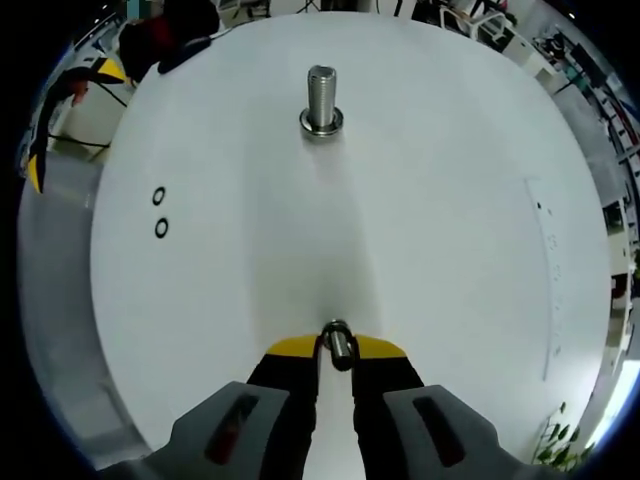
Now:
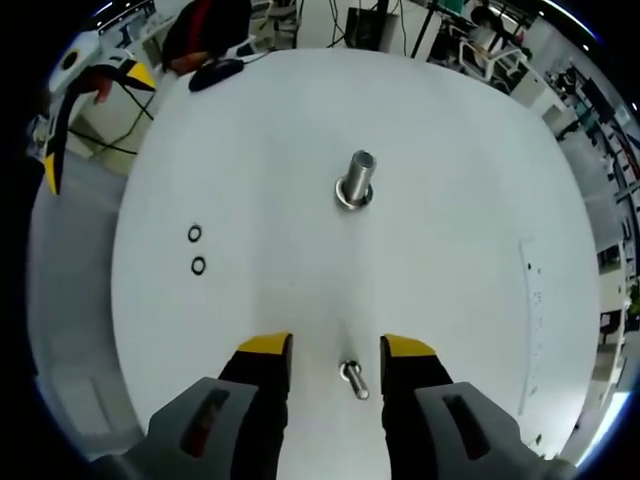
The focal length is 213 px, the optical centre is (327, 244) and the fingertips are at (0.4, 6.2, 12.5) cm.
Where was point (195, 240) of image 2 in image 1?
[159, 202]
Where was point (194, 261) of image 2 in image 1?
[158, 224]
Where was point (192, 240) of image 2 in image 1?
[156, 203]
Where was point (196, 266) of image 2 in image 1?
[159, 229]
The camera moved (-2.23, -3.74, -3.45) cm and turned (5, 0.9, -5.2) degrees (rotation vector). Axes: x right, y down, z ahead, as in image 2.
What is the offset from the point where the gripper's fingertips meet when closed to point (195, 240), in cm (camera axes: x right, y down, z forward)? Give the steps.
Match in image 1: (159, 202)
Lens distortion: too large to triangulate
Estimated depth ≈ 19.0 cm
Right of the camera ≈ -13.7 cm
Down from the camera ≈ -0.5 cm
Offset = (right, down, depth) − fingertips = (-13.7, -0.5, 19.0) − (0.4, 6.2, 12.5) = (-14.1, -6.7, 6.5) cm
Between the fingers? no
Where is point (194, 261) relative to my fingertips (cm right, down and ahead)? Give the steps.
Match in image 1: (158, 224)
Lens distortion: too large to triangulate
Estimated depth ≈ 18.5 cm
Right of the camera ≈ -13.5 cm
Down from the camera ≈ 1.7 cm
Offset = (right, down, depth) − fingertips = (-13.5, 1.7, 18.5) − (0.4, 6.2, 12.5) = (-13.9, -4.5, 6.0) cm
Between the fingers? no
